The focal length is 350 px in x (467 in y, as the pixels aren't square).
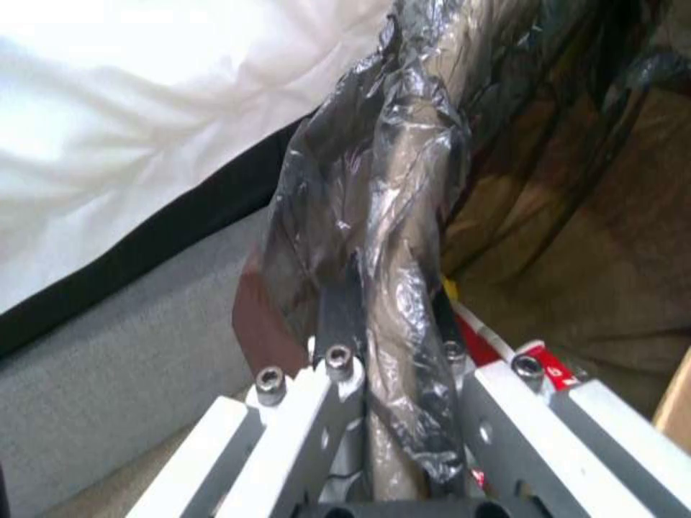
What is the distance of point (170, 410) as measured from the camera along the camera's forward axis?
38.6cm

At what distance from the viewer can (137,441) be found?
0.395 m

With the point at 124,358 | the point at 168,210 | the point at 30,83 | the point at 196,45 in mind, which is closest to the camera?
the point at 30,83

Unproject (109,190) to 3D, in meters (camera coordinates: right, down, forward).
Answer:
(-0.148, -0.033, 0.220)

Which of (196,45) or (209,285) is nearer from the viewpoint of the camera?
(196,45)

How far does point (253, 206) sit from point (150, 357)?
150 millimetres

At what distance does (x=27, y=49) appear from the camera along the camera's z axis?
16.2 centimetres

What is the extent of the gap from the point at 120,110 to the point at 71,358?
27.0 cm

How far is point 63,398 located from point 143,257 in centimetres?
18.8

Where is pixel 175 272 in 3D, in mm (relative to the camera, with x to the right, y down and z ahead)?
(-152, 8, 317)

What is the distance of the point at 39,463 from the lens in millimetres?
394

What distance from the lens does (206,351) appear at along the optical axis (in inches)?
14.42

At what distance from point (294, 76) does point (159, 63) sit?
11.2cm

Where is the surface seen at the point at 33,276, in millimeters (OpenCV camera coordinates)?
(-193, 8, 216)

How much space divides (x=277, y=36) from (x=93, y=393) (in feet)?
1.082

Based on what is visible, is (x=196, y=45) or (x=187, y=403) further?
(x=187, y=403)

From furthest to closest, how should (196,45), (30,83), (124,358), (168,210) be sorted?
(124,358) → (168,210) → (196,45) → (30,83)

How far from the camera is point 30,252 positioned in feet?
0.685

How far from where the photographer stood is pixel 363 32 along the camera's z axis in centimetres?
32.5

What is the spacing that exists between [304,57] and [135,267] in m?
0.193

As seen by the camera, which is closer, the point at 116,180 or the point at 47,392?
the point at 116,180

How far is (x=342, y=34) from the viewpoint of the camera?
30.3 centimetres

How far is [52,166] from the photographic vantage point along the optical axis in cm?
18.9
